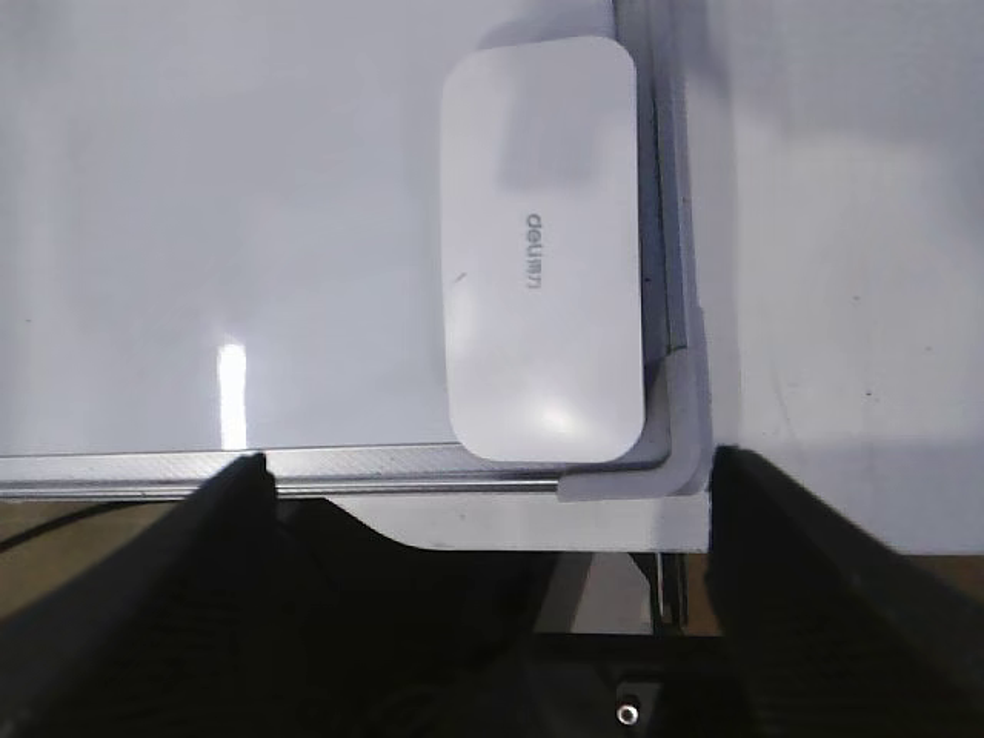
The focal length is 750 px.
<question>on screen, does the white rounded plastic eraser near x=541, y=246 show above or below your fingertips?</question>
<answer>Above.</answer>
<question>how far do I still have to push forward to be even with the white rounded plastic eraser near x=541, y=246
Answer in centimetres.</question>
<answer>11.8 centimetres.</answer>
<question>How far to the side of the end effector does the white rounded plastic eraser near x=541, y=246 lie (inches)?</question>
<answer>Right 0.7 inches.</answer>
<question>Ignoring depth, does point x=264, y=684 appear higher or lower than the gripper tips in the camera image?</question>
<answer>Lower.</answer>
